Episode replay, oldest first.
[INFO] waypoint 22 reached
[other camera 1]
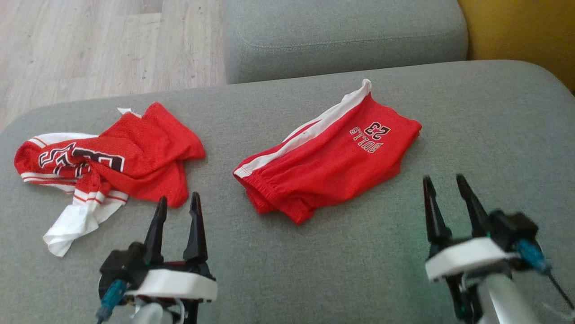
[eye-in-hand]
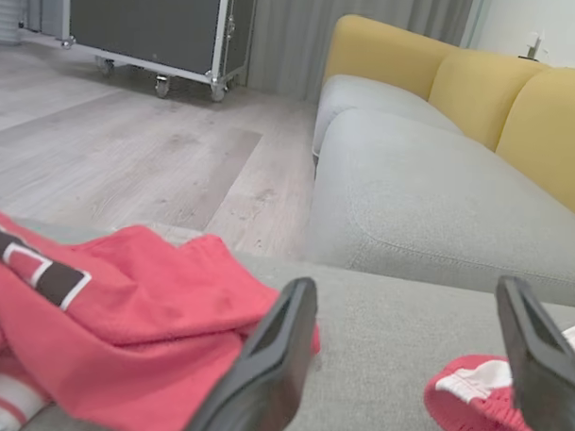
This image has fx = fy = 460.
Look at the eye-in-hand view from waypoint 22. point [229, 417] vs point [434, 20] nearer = Point [229, 417]
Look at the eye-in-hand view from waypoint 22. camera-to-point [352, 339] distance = 0.31 meters
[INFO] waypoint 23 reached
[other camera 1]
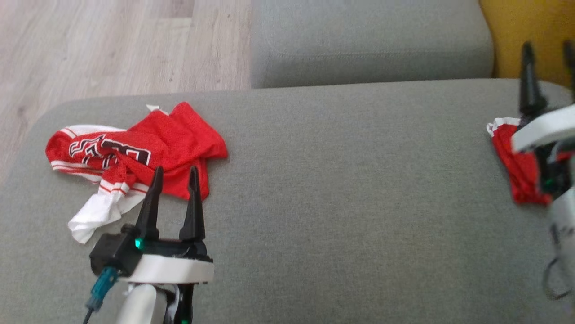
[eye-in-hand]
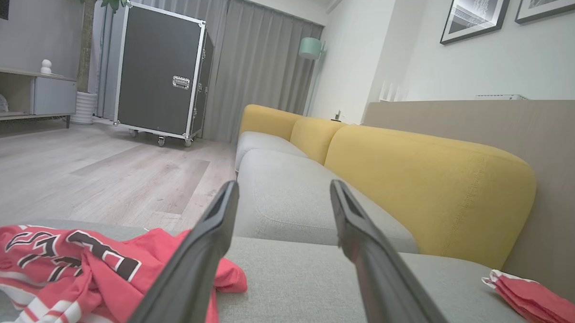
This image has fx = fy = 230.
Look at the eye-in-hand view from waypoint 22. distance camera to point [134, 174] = 1.59 meters
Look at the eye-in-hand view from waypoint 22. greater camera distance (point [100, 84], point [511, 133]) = Point [100, 84]
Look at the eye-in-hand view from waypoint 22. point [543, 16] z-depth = 2.08 meters
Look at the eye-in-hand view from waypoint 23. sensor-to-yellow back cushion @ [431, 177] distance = 0.82 meters
